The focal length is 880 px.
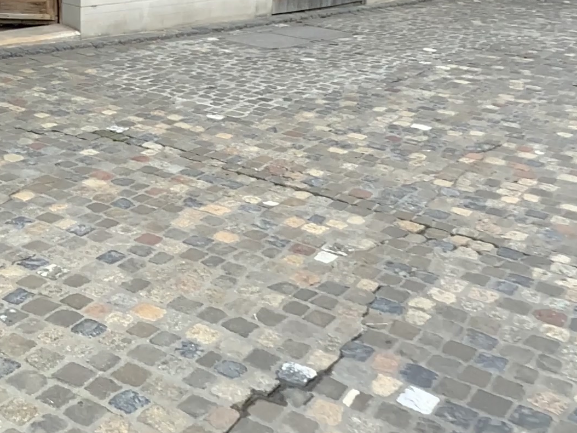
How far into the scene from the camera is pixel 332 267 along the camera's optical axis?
3163 mm

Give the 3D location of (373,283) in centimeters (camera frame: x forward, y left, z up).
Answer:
(307, -29, -23)

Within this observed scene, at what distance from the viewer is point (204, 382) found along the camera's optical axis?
2440 millimetres

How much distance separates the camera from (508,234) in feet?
11.7

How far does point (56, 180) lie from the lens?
146 inches

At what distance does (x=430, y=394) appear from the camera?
8.15 feet

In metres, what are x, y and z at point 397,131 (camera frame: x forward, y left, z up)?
(4.82, -0.59, 0.46)

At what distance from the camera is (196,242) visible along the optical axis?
10.7ft

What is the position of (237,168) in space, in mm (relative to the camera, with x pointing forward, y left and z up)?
(4059, 235, 221)

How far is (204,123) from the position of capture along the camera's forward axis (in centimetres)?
470

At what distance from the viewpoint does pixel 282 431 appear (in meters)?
2.28

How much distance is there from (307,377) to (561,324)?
2.98 ft

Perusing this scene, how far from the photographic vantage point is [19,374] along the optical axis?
7.83 ft
